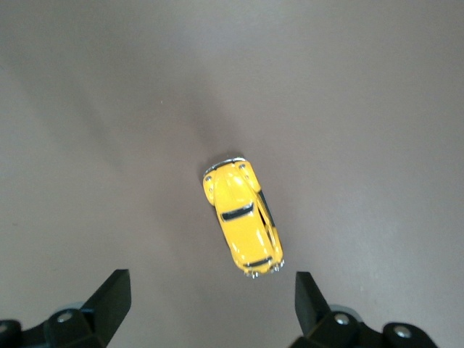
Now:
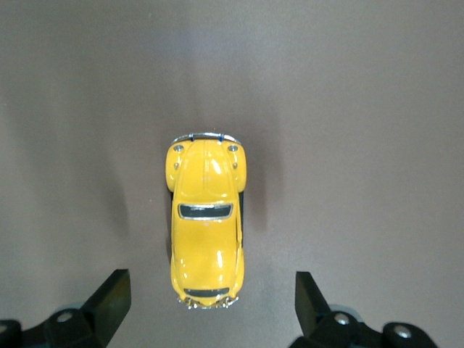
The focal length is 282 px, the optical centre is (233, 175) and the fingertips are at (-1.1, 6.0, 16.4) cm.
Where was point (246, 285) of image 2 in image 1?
[286, 250]
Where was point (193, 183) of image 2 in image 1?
[224, 197]
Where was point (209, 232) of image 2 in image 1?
[244, 225]
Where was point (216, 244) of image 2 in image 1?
[252, 231]
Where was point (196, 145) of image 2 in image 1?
[218, 172]
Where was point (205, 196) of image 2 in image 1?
[234, 203]
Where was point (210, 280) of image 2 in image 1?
[259, 254]
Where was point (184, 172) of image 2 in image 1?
[216, 192]
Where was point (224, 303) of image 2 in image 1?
[275, 267]
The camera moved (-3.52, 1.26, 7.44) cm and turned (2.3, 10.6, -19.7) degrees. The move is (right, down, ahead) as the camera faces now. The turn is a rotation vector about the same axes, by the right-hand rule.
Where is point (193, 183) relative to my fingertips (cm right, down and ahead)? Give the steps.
In image 1: (224, 197)
Lens distortion: small
Without the rotation = (224, 197) rotated by (-2.3, -10.6, 19.7) degrees = (163, 195)
Parallax in x = 163 - 193 = -30 px
Pixels from centre = 163 - 233 = -70 px
Depth = (focal length * move right - pixels from centre * move ahead) / parallax = (282 * (-3.52) - (-70) * 7.44) / (-30) = (-992.64 - (-520.8)) / (-30) = -471.84 / (-30) = 15.7 cm
Right of the camera = (x - centre x) * depth / focal length = (193 - 233) * 15.7 / 282 = -2.2 cm
Down from the camera = (y - centre y) * depth / focal length = (183 - 175) * 15.7 / 282 = 0.4 cm
Offset = (right, down, depth) - fingertips = (-2.2, 0.4, 15.7) - (-1.1, 6.0, 16.4) = (-1.1, -5.6, -0.7) cm
If I closed now, would that point be between the fingertips? no
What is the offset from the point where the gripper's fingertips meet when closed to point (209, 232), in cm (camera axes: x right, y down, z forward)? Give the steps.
In image 1: (244, 225)
Lens distortion: small
Without the rotation = (244, 225) rotated by (-2.3, -10.6, 19.7) degrees = (172, 229)
Parallax in x = 172 - 209 = -37 px
Pixels from centre = 172 - 233 = -61 px
Depth = (focal length * move right - pixels from centre * move ahead) / parallax = (282 * (-3.52) - (-61) * 7.44) / (-37) = (-992.64 - (-453.84)) / (-37) = -538.8 / (-37) = 14.6 cm
Right of the camera = (x - centre x) * depth / focal length = (209 - 233) * 14.6 / 282 = -1.2 cm
Down from the camera = (y - centre y) * depth / focal length = (232 - 175) * 14.6 / 282 = 3.0 cm
Offset = (right, down, depth) - fingertips = (-1.2, 3.0, 14.6) - (-1.1, 6.0, 16.4) = (-0.1, -3.0, -1.8) cm
If I closed now, would that point be between the fingertips? no
